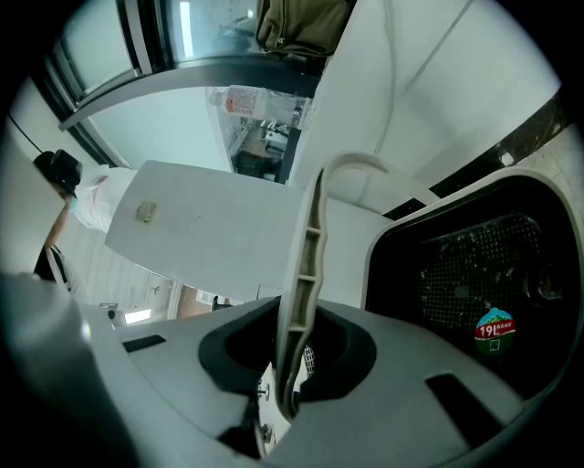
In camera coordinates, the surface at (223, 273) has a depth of two hundred thirty-eight millimetres.
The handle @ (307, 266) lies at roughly eighty-six millimetres from the camera.
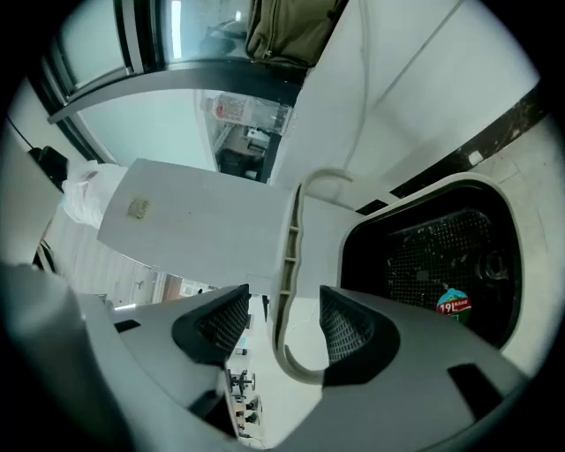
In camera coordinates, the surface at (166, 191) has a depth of two hundred sixty-six millimetres.
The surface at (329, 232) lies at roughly three hundred fifty-two millimetres from the camera.
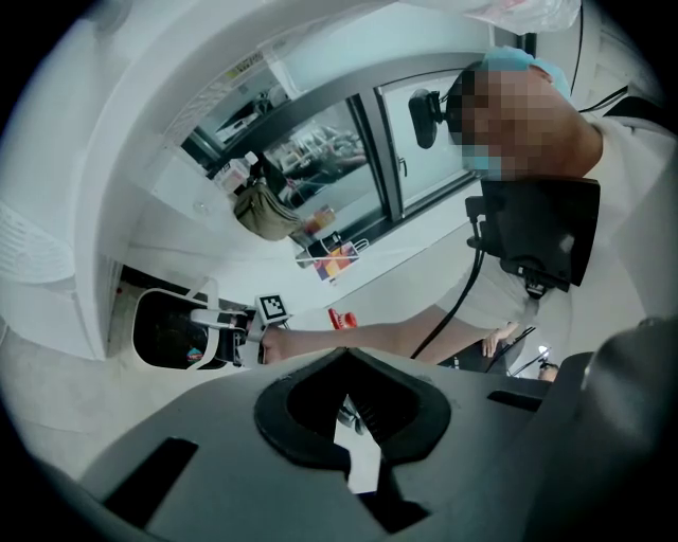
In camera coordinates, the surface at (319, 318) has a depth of five hundred ninety-nine millimetres.
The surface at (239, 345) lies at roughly two hundred sixty-two millimetres from the camera.
